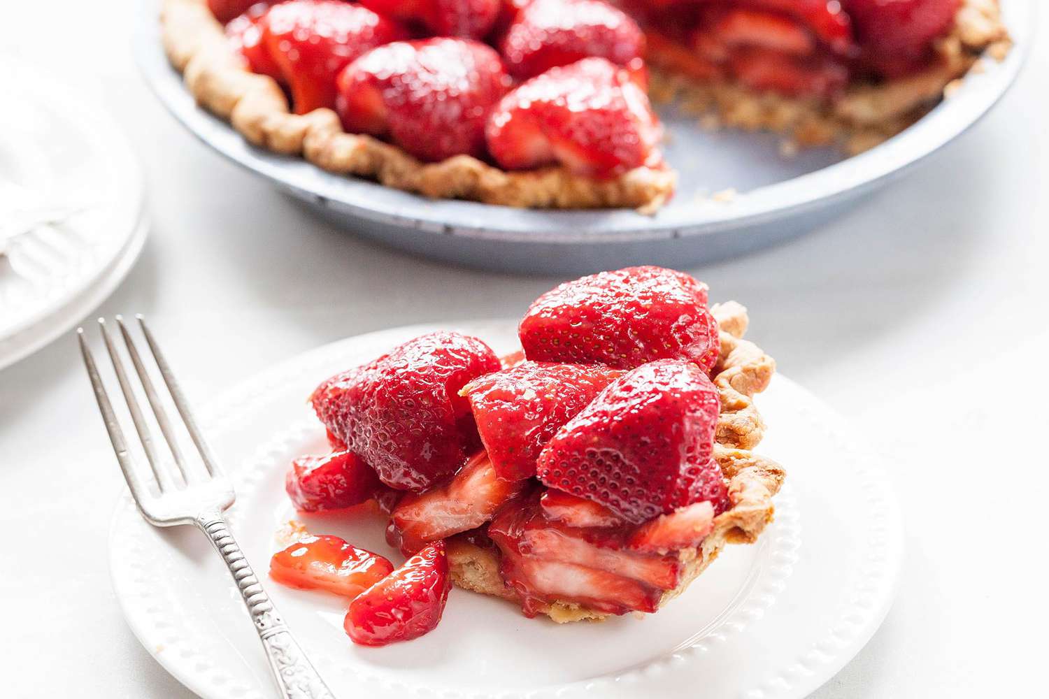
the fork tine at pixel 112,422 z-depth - 397 mm.
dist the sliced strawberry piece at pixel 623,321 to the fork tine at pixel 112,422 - 117 mm.
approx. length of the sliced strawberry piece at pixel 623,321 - 41 mm.
